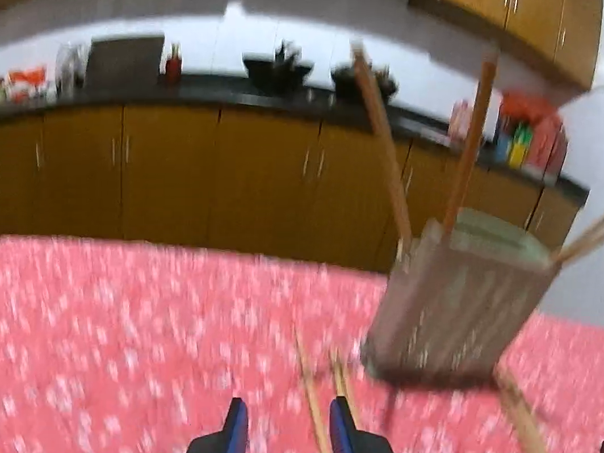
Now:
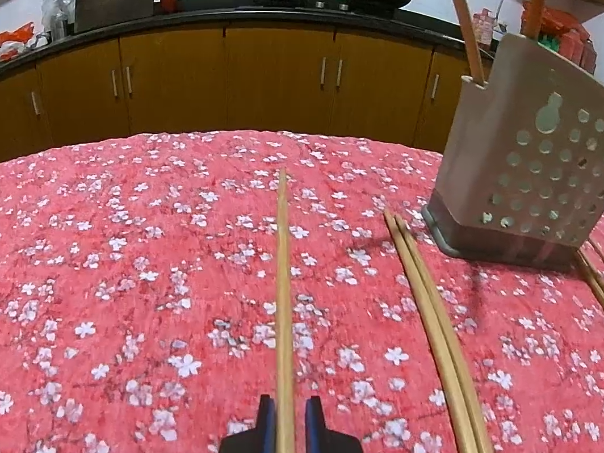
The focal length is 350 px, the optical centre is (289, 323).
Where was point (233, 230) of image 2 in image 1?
[215, 356]
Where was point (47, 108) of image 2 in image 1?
[48, 163]
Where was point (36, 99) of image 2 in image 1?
[39, 151]
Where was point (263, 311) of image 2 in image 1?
hidden
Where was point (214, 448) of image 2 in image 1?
out of view
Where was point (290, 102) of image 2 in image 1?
[273, 191]
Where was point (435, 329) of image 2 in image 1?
hidden
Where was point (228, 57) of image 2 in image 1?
[220, 141]
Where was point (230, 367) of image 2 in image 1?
out of view
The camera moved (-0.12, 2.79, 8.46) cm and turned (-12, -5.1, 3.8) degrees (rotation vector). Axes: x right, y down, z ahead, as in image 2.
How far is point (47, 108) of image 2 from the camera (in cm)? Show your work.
In image 1: (48, 163)
Lens distortion: too large to triangulate
Depth ≈ 94.7 cm
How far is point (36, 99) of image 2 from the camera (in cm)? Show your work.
In image 1: (39, 151)
Lens distortion: too large to triangulate
Depth ≈ 89.9 cm
